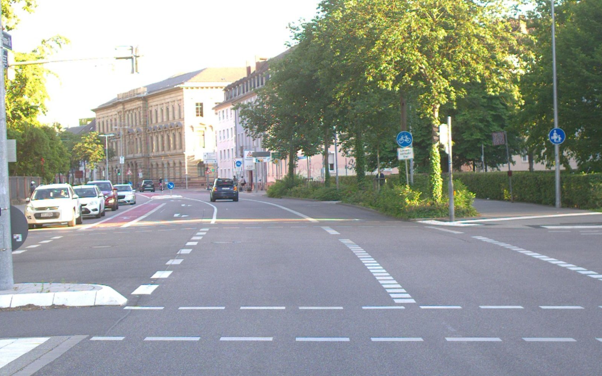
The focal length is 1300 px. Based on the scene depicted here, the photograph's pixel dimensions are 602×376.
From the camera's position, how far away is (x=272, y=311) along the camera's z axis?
14814mm

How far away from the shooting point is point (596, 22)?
156 ft

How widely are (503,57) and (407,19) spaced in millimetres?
9091

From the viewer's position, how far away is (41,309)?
1532 centimetres

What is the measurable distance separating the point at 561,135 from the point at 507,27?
6.41 m

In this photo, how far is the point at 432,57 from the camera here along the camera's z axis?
4213 centimetres

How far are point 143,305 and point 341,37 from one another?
96.2 feet

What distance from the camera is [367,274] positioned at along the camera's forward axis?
66.6 ft

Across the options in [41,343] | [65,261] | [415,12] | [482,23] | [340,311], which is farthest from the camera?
[415,12]

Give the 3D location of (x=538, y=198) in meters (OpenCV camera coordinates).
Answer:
(9.83, 0.42, 53.77)

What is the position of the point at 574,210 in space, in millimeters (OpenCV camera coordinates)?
(9421, 771, 44824)

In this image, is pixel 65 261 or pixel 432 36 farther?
pixel 432 36

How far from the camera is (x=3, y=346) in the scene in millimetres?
11770

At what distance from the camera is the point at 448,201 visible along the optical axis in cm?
4398

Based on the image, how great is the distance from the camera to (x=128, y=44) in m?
41.6

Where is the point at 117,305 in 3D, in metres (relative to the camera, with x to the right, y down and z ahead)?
(-2.16, 1.38, 15.32)

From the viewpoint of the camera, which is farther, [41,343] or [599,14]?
[599,14]

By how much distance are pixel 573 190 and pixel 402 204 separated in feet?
21.1

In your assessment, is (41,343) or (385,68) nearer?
(41,343)

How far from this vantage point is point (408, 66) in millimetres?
43526

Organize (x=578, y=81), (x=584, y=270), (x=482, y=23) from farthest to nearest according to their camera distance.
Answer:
1. (x=578, y=81)
2. (x=482, y=23)
3. (x=584, y=270)

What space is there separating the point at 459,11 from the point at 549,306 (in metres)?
30.2

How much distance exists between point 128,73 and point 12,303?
26705mm
